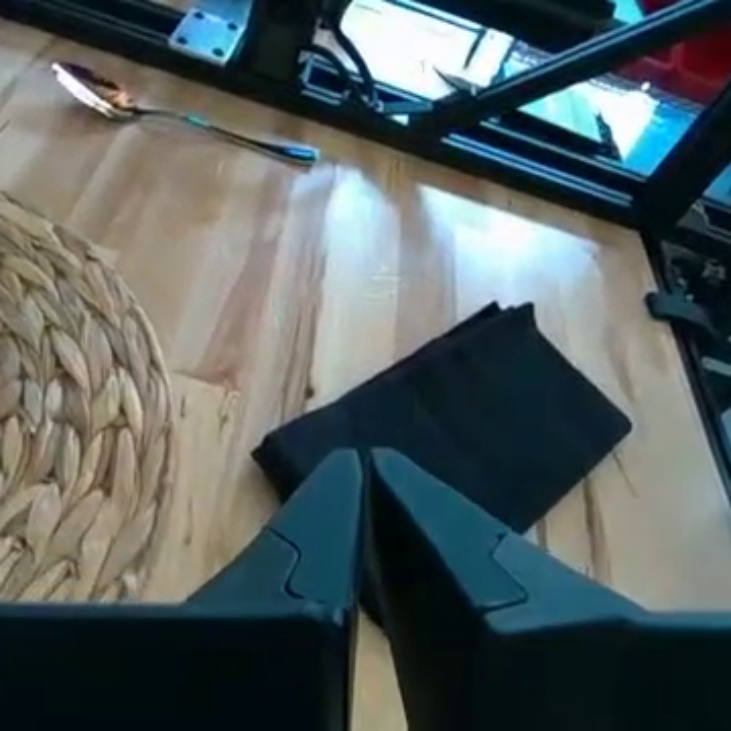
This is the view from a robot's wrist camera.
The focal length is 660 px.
Prompt: whats the distance to the black napkin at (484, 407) from the gripper fingers
Response: Approx. 30.1 cm

